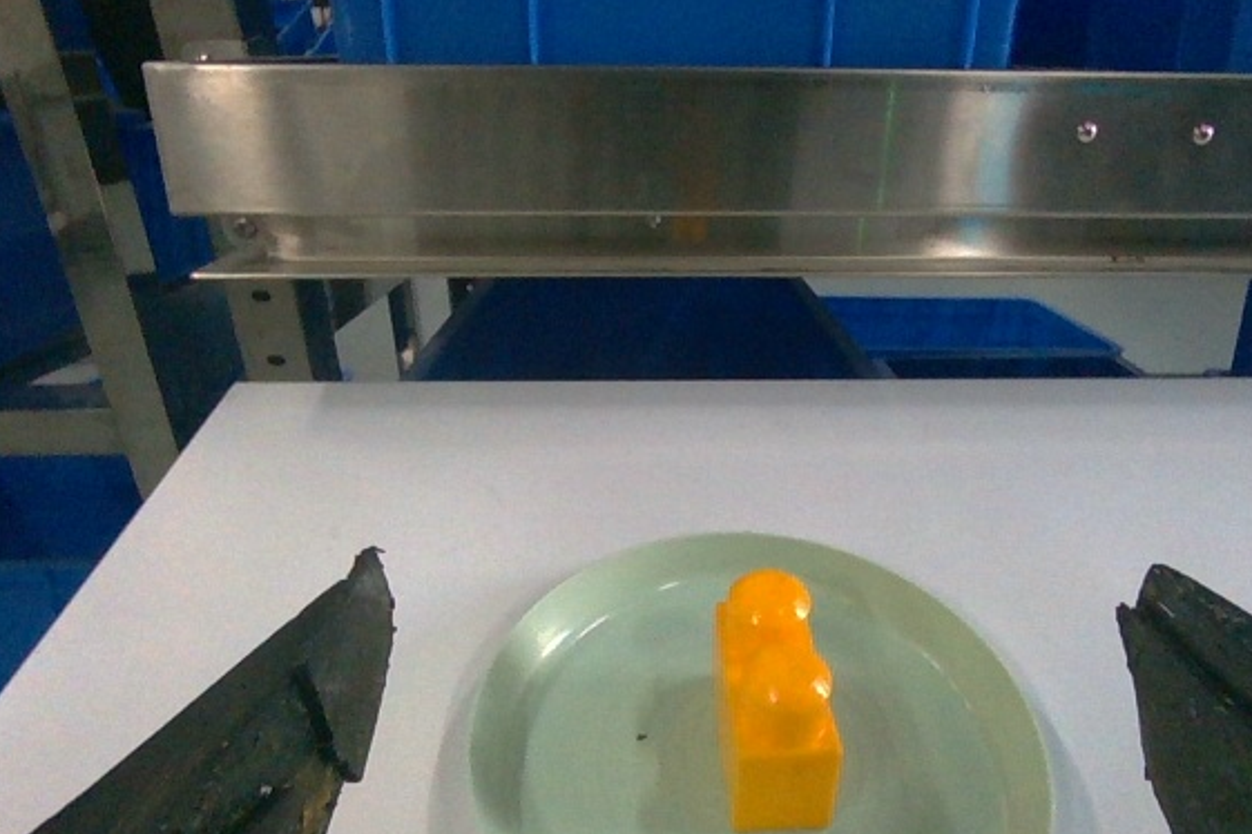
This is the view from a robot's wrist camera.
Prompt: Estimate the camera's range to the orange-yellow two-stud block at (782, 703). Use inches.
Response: 10.1 inches.

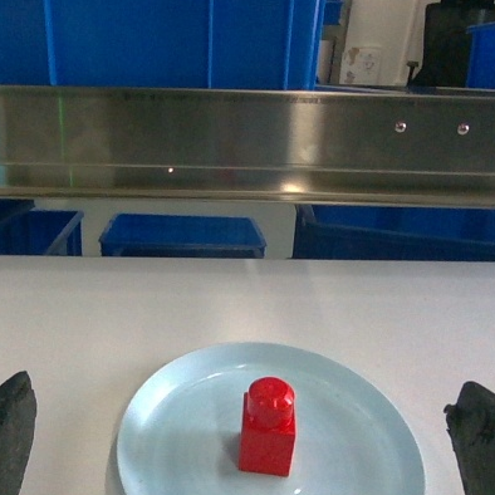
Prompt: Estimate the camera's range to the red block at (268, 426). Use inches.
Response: 11.4 inches.

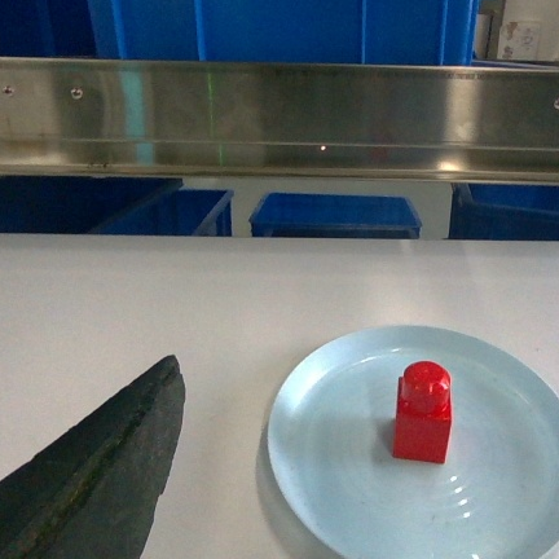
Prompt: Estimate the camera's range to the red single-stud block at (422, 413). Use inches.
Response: 11.4 inches.

